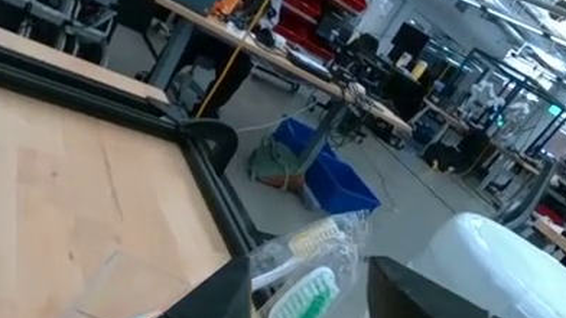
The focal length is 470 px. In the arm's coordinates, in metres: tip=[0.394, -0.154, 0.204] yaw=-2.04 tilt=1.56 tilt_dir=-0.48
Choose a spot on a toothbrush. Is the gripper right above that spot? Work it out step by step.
Toothbrush: pixel (324, 234)
Where the gripper would land: below the picture
Error right in the picture ~ 0.046 m
Error up in the picture ~ 0.134 m
Picture right, in the arm's axes = (cos(yaw), sin(yaw)) = (cos(-2.04), sin(-2.04)) = (-0.452, -0.892)
Picture up, in the arm's axes = (-sin(yaw), cos(yaw)) = (0.892, -0.452)
Move = error right * picture right + error up * picture up = 0.046 * (-0.452, -0.892) + 0.134 * (0.892, -0.452) = (0.099, -0.102) m
New position = tip + move = (0.394, -0.154) + (0.099, -0.102) = (0.493, -0.256) m
Distance to move = sqrt(0.099**2 + (-0.102)**2) = 0.142 m
Lined up (within 0.02 m)? 0.142 >= 0.02, so no
